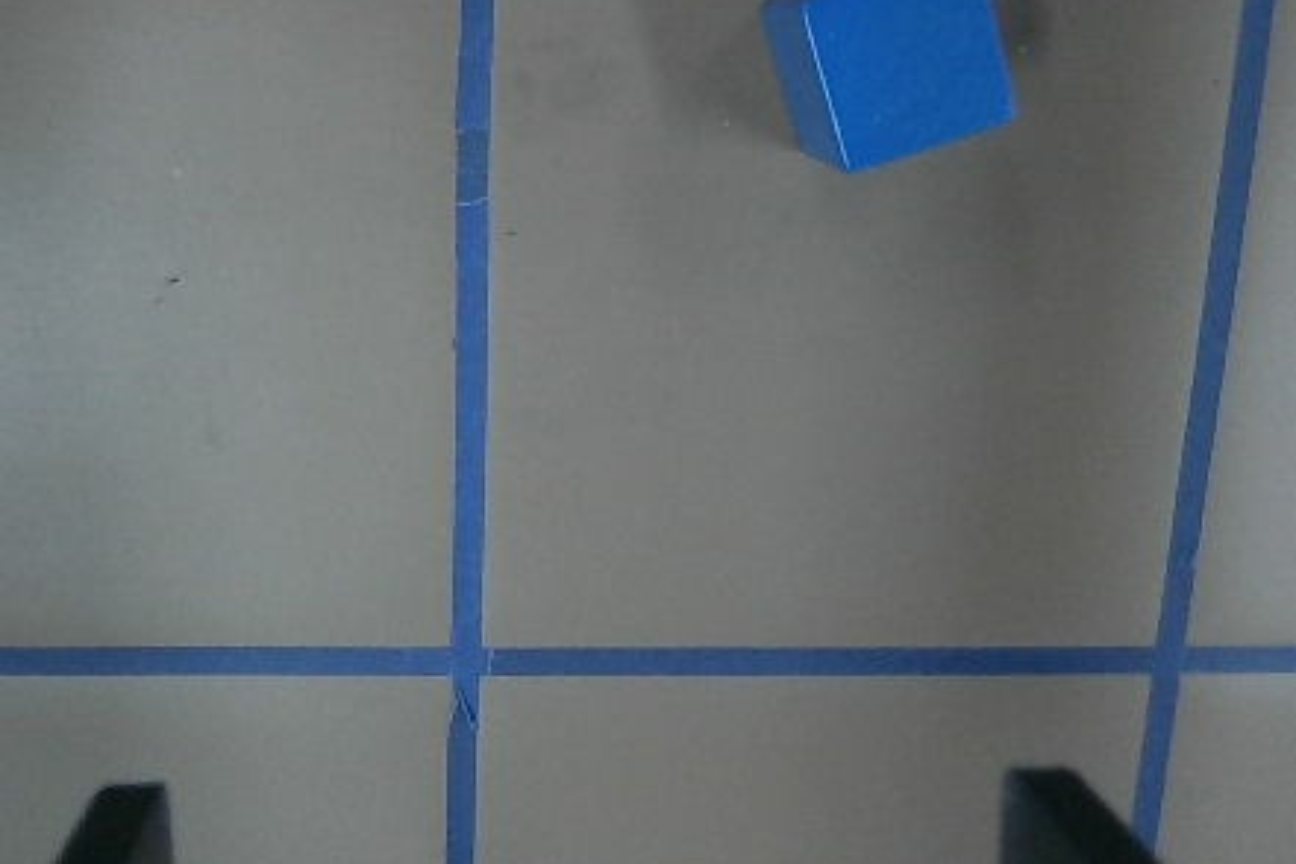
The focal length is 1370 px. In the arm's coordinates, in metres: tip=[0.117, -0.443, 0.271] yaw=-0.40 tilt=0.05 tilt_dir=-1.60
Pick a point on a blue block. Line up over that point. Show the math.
Blue block: pixel (886, 54)
Spot straight below the gripper: (499, 357)
Error right in the image ≈ 0.104 m
Error up in the image ≈ 0.091 m
Image right, in the arm's axes = (cos(yaw), sin(yaw)) = (cos(-0.40), sin(-0.40)) = (0.921, -0.389)
Image up, in the arm's axes = (-sin(yaw), cos(yaw)) = (0.389, 0.921)
Move = error right × image right + error up × image up = 0.104 × (0.921, -0.389) + 0.091 × (0.389, 0.921) = (0.131, 0.043) m
Target = tip + move = (0.117, -0.443) + (0.131, 0.043) = (0.248, -0.400) m
Length of the move = √(0.131² + 0.043²) = 0.138 m
Lined up before the move (within 0.02 m)? 0.138 ≥ 0.02, so no
